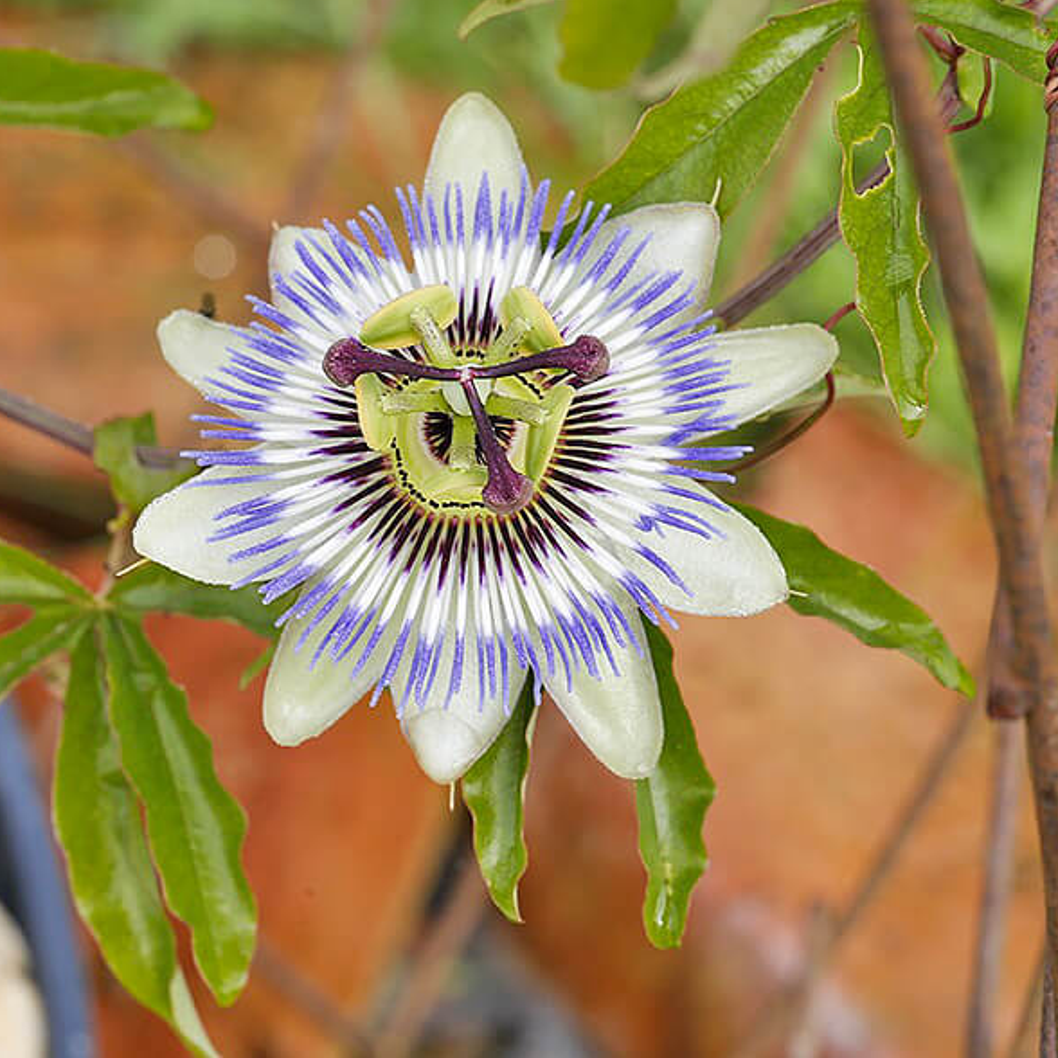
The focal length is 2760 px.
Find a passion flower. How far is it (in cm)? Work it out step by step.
Position in the image: (479, 456)
Edge pixels: (263, 693), (717, 251)
Apparent span = √((717 - 263)² + (693 - 251)²) = 634 px
Real span ≈ 6.8 cm
Distance = focal length · real span / apparent span = 2760 · 6.8 / 634 = 29.6 cm
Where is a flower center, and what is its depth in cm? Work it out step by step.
Position in the image: (465, 393)
Edge pixels: (324, 367), (565, 414)
Apparent span = √((565 - 324)² + (414 - 367)²) = 246 px
Real span ≈ 2.6 cm
Distance = focal length · real span / apparent span = 2760 · 2.6 / 246 = 29.2 cm
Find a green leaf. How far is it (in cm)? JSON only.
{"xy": [17, 90], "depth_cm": 31.7}
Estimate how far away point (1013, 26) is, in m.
0.284
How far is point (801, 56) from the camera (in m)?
0.293
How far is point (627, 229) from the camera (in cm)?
29.2
